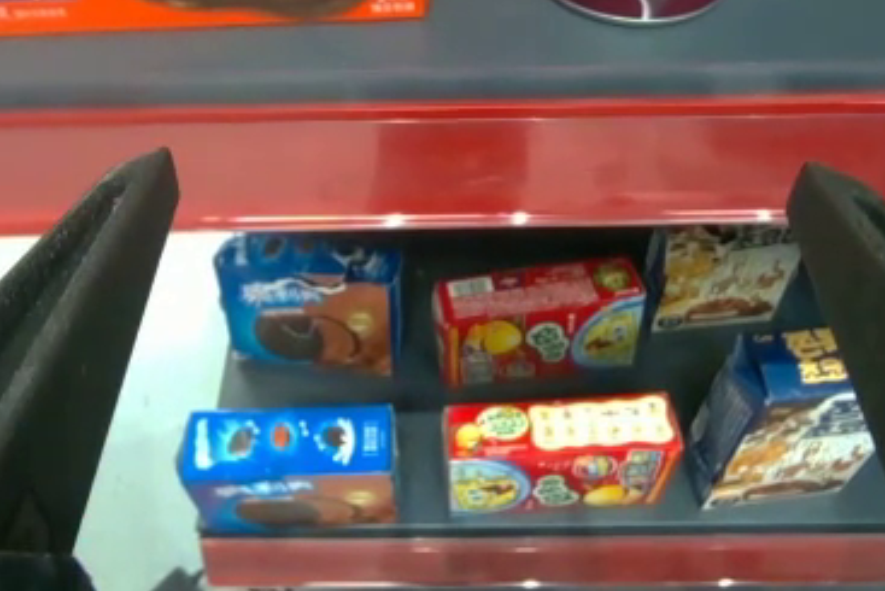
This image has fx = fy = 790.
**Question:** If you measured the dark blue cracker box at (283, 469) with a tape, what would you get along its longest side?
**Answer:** 13 centimeters

